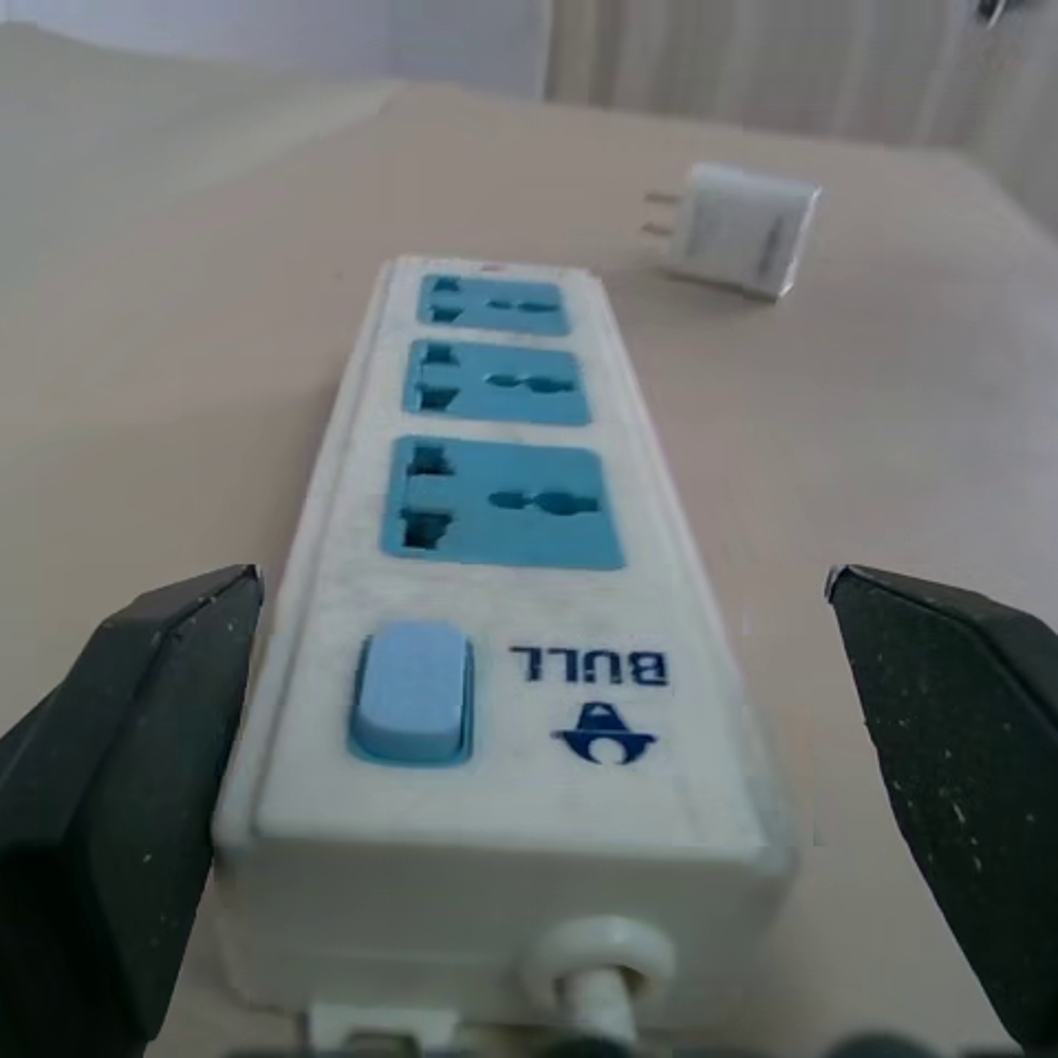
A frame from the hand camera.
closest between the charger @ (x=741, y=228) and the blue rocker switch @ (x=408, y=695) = The blue rocker switch.
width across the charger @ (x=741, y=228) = 1.9 inches.
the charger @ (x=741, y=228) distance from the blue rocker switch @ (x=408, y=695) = 10.2 inches.
